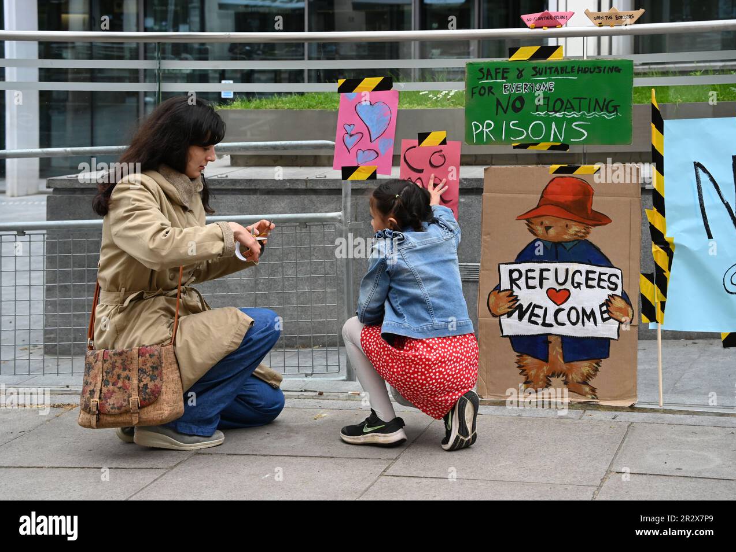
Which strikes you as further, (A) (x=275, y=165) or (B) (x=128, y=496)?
(A) (x=275, y=165)

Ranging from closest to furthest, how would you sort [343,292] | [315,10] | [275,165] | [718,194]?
[718,194] → [343,292] → [275,165] → [315,10]

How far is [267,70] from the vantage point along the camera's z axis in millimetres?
7233

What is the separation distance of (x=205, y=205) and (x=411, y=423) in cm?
151

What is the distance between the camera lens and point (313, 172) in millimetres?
6995

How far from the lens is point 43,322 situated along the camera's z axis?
6.47 m

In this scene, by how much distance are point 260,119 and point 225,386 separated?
3.63 meters

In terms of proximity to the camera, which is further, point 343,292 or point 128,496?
point 343,292

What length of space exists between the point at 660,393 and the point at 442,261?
4.92 ft

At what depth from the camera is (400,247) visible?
4.12 metres

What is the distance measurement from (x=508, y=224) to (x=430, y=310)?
38.7 inches

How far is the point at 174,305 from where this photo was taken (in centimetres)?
426

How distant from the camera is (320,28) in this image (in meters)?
14.6

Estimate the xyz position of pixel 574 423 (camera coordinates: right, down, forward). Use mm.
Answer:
(1028, 737, 4564)

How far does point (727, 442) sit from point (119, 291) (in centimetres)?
287

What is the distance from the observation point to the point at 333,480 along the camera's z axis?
152 inches

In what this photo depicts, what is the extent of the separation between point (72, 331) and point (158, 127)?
245 centimetres

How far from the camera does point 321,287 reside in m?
6.05

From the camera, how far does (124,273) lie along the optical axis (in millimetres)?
4119

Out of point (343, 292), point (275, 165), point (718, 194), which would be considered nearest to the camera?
point (718, 194)

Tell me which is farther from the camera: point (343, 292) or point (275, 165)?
point (275, 165)

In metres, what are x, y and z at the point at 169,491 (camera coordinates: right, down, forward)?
(-0.81, 0.88, 3.75)

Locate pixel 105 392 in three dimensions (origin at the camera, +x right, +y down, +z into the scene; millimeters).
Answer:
(-1144, 507, 3982)
